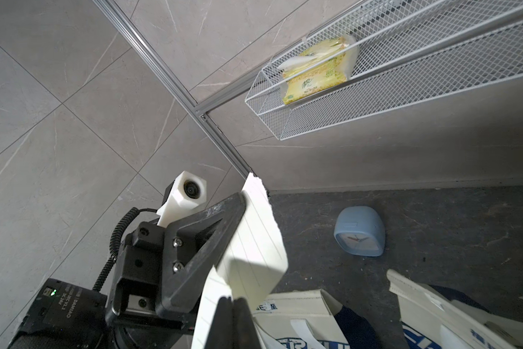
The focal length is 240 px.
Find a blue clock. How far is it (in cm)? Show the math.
Position in the image: (360, 229)
Edges: (359, 206), (359, 255)
Size in the image = 255 - 206 = 49 px
Real size ≈ 10.5 cm
Distance from the camera = focal length · real size / size in the image = 240 · 10.5 / 49 = 51.4 cm
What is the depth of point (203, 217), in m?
0.176
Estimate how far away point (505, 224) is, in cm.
43.4
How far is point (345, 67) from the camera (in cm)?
37.5
